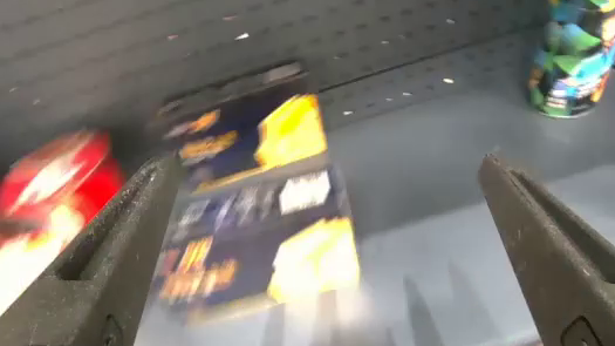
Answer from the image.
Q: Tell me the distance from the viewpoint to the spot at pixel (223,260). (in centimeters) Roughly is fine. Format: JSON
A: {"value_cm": 27}
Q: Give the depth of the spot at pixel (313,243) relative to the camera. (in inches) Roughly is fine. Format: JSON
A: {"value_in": 11}
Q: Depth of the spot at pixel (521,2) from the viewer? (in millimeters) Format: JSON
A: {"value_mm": 422}
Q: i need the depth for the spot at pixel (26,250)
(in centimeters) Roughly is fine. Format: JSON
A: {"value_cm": 27}
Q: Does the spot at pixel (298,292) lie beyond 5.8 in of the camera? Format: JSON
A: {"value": true}
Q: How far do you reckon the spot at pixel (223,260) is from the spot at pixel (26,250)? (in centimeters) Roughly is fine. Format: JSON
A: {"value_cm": 15}
